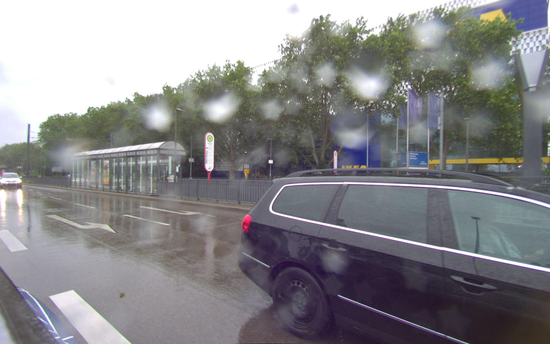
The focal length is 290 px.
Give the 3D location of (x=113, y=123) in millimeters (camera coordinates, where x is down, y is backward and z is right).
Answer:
(-9635, -59033, -32458)

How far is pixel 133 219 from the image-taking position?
8.83 metres

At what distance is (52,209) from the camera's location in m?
11.8

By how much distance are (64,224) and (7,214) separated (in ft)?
13.8

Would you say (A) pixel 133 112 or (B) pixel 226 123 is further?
(A) pixel 133 112

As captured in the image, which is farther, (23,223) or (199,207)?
(199,207)

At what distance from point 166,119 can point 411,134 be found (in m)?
33.2

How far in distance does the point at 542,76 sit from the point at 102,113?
7212 centimetres

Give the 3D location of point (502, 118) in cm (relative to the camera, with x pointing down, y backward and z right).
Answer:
(-524, -2942, 2390)

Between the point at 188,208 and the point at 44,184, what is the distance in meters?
31.8

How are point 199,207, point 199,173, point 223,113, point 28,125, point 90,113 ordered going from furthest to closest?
1. point 199,173
2. point 90,113
3. point 28,125
4. point 223,113
5. point 199,207

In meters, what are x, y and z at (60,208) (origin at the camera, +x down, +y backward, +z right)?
(1.54, -11.95, -8.81)

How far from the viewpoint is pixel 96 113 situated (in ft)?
201

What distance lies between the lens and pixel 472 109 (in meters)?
29.9

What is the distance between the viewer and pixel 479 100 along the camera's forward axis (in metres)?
28.4

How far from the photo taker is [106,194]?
19.2 metres

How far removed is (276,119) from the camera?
34.6 meters

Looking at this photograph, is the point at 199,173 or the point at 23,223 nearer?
the point at 23,223

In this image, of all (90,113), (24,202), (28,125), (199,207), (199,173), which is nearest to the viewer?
(199,207)

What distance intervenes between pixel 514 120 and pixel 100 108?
246ft

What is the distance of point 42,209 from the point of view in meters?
11.9

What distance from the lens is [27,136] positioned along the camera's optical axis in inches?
1699

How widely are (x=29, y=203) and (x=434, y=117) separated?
1382 inches
